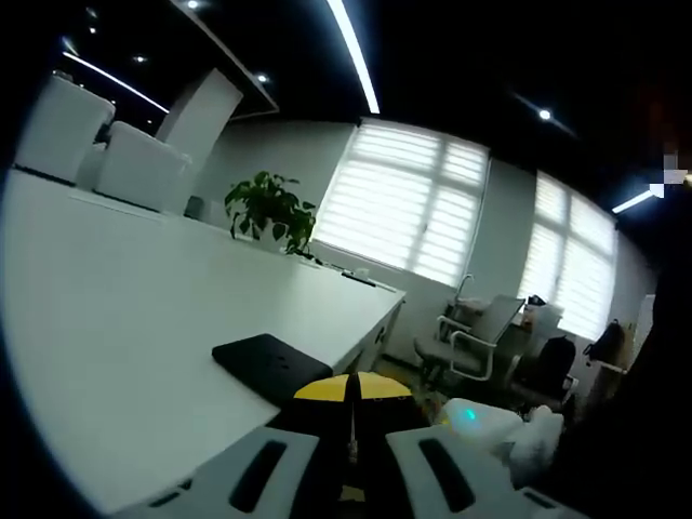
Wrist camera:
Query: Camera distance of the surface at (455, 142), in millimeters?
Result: From where the picture was taken, the surface at (455, 142) is about 2384 mm away.
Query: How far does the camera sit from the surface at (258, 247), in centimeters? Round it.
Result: Seen from the camera, the surface at (258, 247) lies at a depth of 86 cm.
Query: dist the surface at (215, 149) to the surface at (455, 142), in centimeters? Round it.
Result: Measured point to point, the surface at (215, 149) and the surface at (455, 142) are 400 cm apart.
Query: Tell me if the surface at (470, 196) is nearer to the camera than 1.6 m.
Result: no
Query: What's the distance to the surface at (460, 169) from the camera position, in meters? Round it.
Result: The surface at (460, 169) is at a depth of 2.34 m.
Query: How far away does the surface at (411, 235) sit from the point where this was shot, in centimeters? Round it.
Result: The estimated depth of the surface at (411, 235) from the camera is 240 cm.
